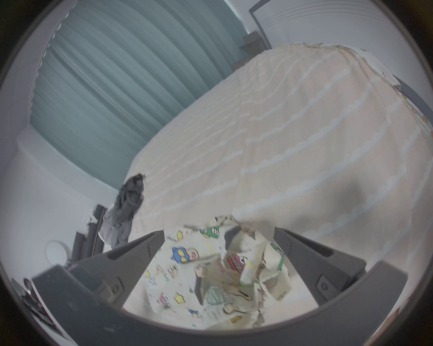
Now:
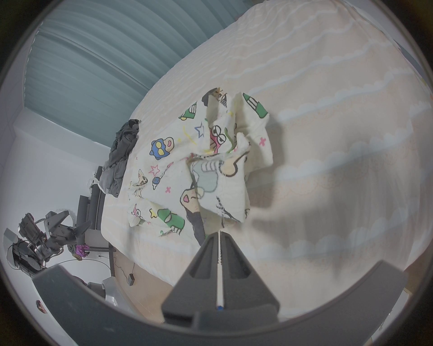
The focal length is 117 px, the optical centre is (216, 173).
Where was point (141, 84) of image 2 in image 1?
[142, 128]
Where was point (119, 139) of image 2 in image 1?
[123, 198]
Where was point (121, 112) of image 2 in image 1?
[122, 153]
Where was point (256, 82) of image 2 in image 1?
[277, 185]
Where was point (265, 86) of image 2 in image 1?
[287, 194]
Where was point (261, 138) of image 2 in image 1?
[289, 287]
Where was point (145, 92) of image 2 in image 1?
[147, 137]
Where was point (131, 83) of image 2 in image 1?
[135, 128]
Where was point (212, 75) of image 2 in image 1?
[223, 155]
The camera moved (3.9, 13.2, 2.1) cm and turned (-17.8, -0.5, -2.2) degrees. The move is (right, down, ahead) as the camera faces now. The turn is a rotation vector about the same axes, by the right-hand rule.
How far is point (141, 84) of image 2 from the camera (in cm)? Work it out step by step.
Match in image 1: (142, 128)
Lens distortion: too large to triangulate
Estimated depth ≈ 111.2 cm
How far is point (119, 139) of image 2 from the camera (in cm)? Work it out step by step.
Match in image 1: (123, 198)
Lens distortion: too large to triangulate
Estimated depth ≈ 52.5 cm
